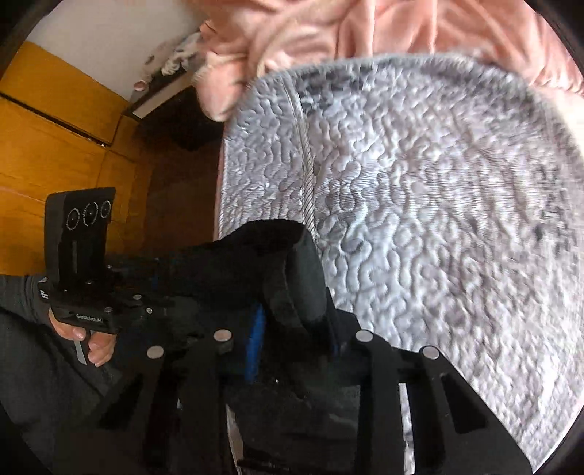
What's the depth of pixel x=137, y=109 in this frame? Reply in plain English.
In this image, the depth of pixel x=137, y=109 is roughly 63.7 centimetres.
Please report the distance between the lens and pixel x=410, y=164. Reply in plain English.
Looking through the camera, pixel x=410, y=164 is about 24.2 centimetres away.
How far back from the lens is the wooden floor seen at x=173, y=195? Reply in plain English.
The camera's distance to the wooden floor seen at x=173, y=195 comes out to 106.8 centimetres.
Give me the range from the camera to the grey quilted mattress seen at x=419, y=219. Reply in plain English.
The grey quilted mattress seen at x=419, y=219 lies at roughly 23.2 centimetres from the camera.
